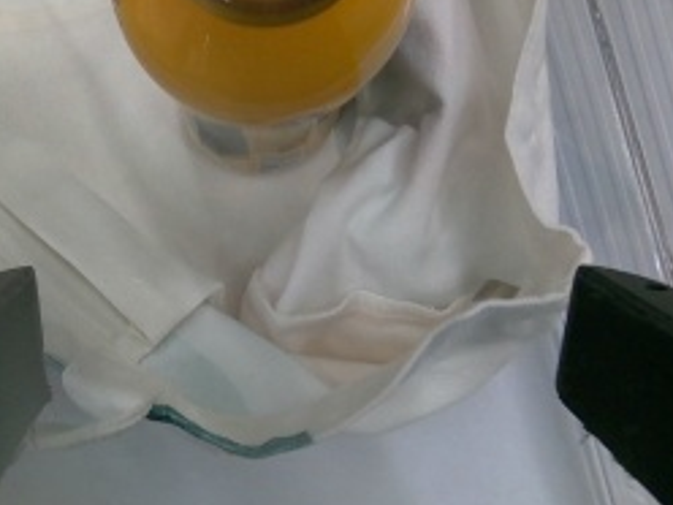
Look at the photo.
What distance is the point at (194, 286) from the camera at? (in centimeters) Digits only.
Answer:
18.0
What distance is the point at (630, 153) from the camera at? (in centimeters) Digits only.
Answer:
25.4
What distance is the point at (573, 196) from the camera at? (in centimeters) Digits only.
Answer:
25.2
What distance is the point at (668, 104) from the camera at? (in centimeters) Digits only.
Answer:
25.5
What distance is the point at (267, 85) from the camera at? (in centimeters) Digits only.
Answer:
12.0
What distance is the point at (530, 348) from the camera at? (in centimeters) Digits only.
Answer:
25.5
